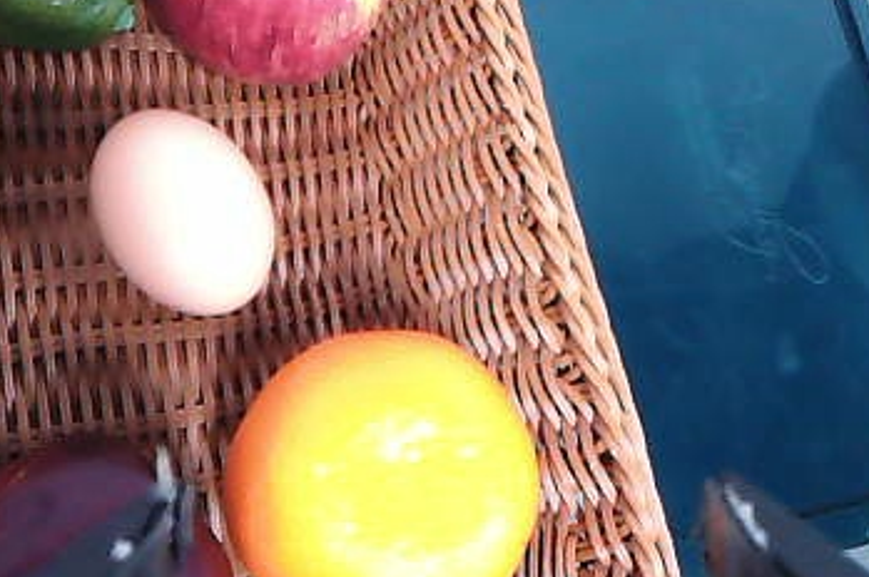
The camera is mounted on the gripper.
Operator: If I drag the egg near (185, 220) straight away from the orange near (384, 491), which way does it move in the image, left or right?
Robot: Left.
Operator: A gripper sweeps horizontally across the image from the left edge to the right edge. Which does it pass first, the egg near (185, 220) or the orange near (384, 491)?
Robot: The egg.
